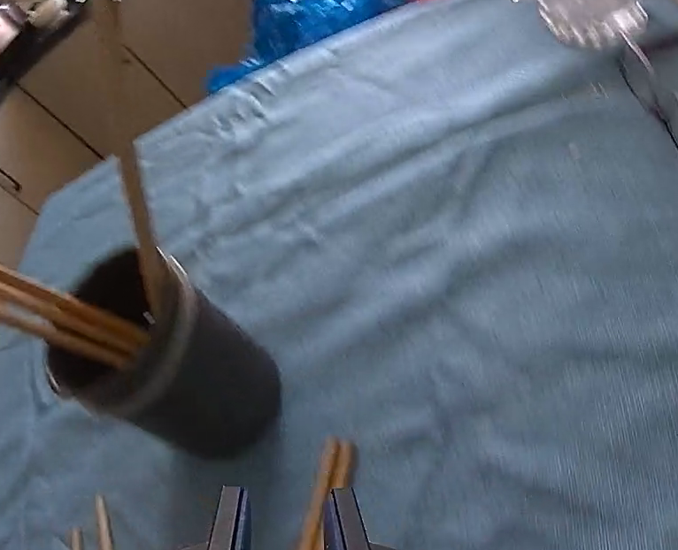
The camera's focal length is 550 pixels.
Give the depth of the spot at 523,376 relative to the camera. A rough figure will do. roughly 23 cm
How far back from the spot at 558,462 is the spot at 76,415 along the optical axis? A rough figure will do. roughly 16 cm
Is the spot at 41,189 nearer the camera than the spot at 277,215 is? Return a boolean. false
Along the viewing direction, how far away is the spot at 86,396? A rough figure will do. roughly 21 cm
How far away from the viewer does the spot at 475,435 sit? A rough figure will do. roughly 23 cm
